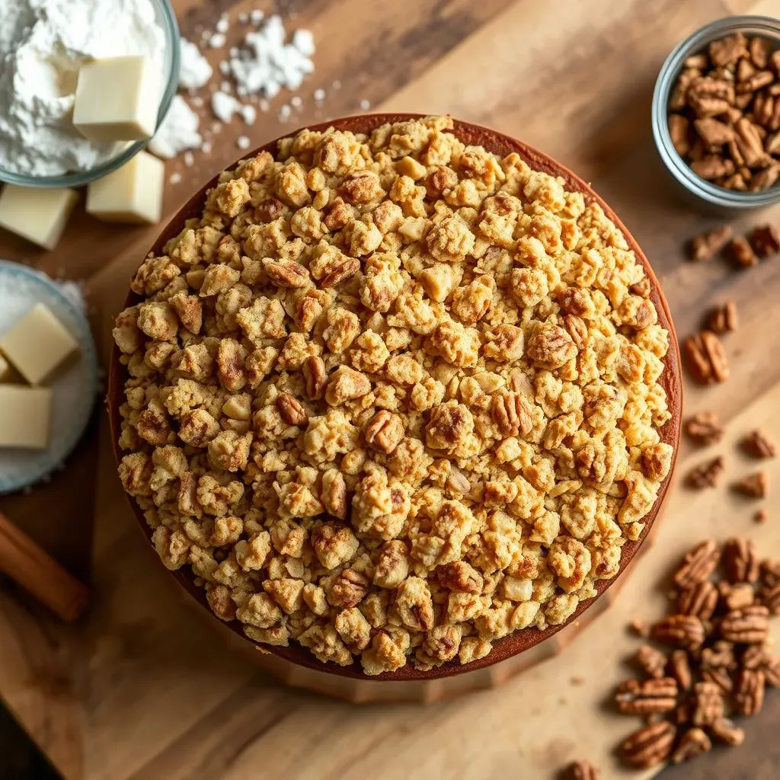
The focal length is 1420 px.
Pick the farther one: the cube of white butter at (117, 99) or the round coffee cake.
cube of white butter
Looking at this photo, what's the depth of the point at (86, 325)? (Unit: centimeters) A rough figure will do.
70
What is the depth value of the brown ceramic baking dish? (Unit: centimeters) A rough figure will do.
59
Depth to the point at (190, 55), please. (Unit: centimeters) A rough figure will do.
71
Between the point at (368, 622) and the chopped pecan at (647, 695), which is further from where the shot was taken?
chopped pecan at (647, 695)
